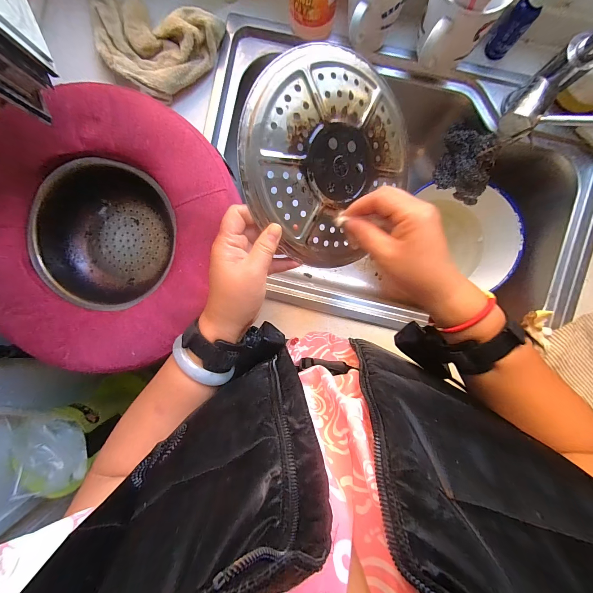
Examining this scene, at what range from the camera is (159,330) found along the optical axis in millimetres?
389

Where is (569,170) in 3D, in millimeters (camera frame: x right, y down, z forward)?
(474, -218, 483)

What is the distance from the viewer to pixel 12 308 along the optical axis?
15.11 inches

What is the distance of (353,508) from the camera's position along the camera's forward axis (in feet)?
0.55

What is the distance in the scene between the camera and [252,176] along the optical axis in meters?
0.25

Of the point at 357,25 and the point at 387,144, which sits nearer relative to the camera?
the point at 387,144

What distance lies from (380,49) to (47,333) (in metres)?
0.68

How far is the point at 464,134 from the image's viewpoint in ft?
1.61

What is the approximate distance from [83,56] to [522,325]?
970 millimetres

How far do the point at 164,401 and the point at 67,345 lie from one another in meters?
0.22

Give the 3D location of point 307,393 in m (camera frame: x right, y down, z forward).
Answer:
(0.011, 0.092, 0.263)

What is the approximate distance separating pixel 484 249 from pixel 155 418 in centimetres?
70.7

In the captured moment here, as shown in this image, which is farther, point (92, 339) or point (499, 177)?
point (499, 177)

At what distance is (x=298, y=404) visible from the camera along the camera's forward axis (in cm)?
20.8

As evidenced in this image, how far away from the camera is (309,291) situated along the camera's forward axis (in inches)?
19.67

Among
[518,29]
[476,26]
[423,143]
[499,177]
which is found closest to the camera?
[476,26]

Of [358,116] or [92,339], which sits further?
[92,339]

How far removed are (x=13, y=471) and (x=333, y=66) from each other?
1.21m

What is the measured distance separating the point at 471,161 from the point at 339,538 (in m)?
0.58

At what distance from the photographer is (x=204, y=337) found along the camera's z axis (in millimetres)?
269

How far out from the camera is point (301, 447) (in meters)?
0.18

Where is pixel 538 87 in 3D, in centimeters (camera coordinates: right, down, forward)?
(33.8, -29.2, 38.8)

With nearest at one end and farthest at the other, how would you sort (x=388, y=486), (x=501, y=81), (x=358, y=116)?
(x=388, y=486)
(x=358, y=116)
(x=501, y=81)
